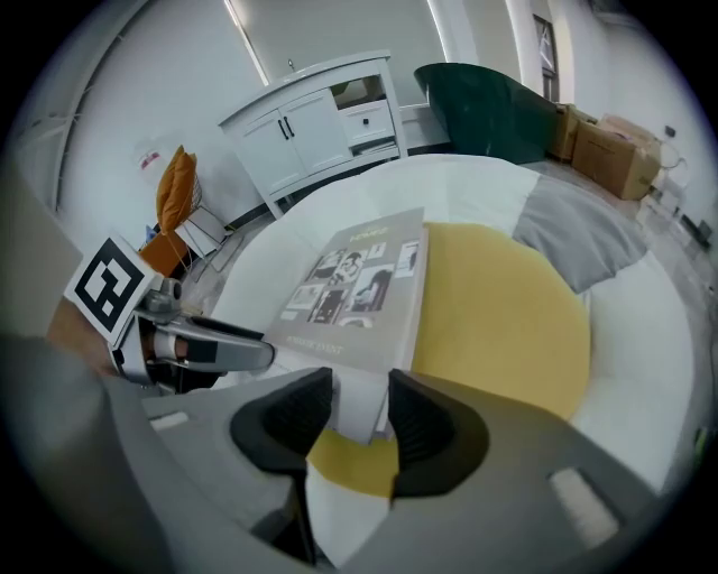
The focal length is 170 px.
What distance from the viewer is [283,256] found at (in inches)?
12.99

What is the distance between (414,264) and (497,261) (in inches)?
4.72

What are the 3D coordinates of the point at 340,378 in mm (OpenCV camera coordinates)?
(-15, 60, 108)

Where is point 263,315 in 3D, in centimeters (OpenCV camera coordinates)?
(-15.6, 4.0, 24.5)

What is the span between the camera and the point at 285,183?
0.90 meters

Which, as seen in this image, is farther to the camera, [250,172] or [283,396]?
[250,172]

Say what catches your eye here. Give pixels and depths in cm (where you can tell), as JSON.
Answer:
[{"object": "white cabinet", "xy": [325, 125]}, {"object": "book", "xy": [352, 280], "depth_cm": 16.0}]

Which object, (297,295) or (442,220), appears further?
(442,220)

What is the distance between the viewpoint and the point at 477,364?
0.12 m

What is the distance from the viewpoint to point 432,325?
154 millimetres

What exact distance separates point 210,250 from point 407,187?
1.87m

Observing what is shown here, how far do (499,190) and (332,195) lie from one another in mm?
408

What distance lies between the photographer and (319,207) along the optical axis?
1.352 ft

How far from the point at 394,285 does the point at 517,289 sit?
138mm

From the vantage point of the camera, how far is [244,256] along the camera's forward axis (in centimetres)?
36.3

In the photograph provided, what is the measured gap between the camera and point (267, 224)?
1.19m

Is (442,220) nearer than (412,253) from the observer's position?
No

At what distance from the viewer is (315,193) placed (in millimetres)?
454
